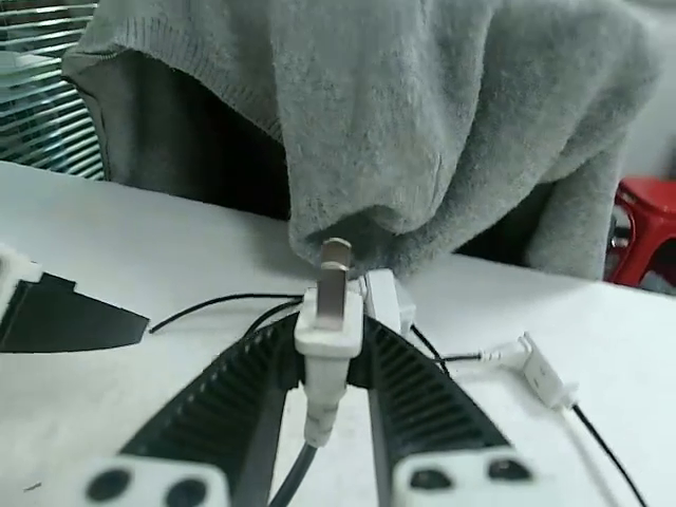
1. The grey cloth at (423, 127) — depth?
The camera is 309 millimeters from the grey cloth at (423, 127).
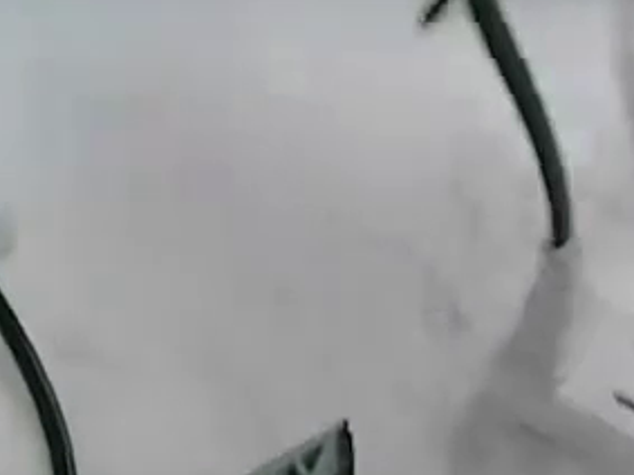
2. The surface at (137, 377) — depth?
The camera is 234 millimeters from the surface at (137, 377).
